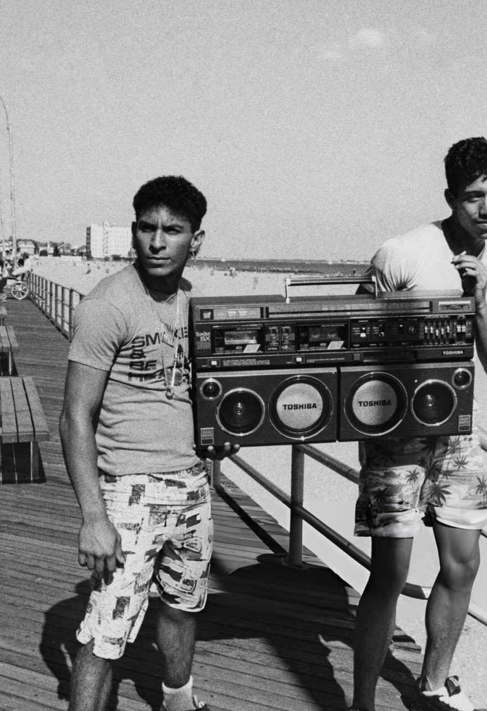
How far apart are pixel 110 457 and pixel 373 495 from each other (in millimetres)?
812

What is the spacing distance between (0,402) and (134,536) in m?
4.32

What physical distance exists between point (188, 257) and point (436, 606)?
4.61 feet

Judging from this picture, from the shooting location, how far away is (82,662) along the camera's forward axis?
2246 mm

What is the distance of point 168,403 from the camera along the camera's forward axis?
2252 mm

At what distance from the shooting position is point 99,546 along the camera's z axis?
2132 millimetres

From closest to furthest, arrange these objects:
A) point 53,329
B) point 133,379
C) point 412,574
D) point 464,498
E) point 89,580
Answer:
point 133,379 < point 464,498 < point 89,580 < point 412,574 < point 53,329

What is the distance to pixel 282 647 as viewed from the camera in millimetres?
3342

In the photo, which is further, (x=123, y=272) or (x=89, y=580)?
(x=89, y=580)

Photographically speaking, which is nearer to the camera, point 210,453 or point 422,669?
point 210,453

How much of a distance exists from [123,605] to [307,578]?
200 cm

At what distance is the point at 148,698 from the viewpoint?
2.94 meters

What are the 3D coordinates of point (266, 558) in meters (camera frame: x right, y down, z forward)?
(0.12, 1.05, 4.37)

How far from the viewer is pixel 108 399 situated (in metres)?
2.23

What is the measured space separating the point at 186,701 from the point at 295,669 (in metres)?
0.64

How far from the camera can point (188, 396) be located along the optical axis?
2288mm

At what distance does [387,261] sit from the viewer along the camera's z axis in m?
2.54

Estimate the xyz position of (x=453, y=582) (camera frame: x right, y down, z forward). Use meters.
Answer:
(0.67, 0.73, 2.71)

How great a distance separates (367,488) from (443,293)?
2.12 ft

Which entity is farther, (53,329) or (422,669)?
(53,329)

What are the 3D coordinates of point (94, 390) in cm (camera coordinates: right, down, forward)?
(-37, 9, 213)

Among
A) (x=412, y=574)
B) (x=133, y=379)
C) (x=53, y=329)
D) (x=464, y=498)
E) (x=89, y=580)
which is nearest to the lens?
(x=133, y=379)

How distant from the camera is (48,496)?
541cm
